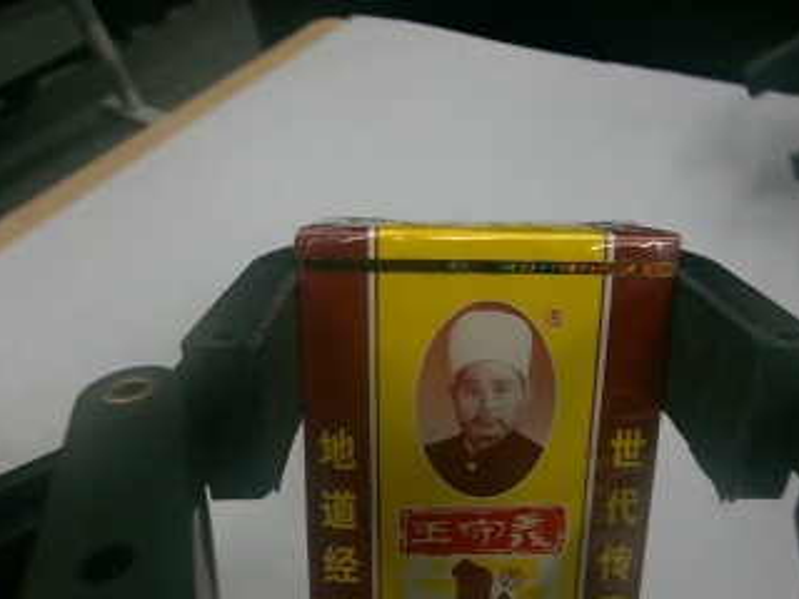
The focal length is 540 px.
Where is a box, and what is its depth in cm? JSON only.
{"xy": [488, 328], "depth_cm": 8.9}
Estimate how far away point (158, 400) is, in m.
0.07
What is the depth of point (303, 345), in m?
0.09
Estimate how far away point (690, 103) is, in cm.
44.0
